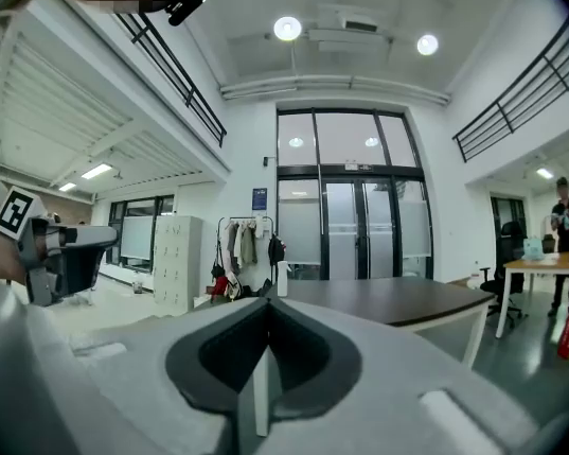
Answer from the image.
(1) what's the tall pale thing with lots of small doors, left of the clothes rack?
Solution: It looks like a bank of lockers.
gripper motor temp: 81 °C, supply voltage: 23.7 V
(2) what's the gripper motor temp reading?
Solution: 81 °C
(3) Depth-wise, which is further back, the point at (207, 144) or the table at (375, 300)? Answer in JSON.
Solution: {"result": "point at (207, 144)"}
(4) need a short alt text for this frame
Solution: Wrist view of a bright, high-ceilinged workspace with glass doors
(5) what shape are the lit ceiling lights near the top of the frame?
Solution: They look round.
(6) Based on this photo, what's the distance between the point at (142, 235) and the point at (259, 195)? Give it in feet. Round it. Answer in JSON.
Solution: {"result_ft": 12}
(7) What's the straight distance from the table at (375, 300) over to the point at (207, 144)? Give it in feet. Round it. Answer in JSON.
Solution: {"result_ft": 9}
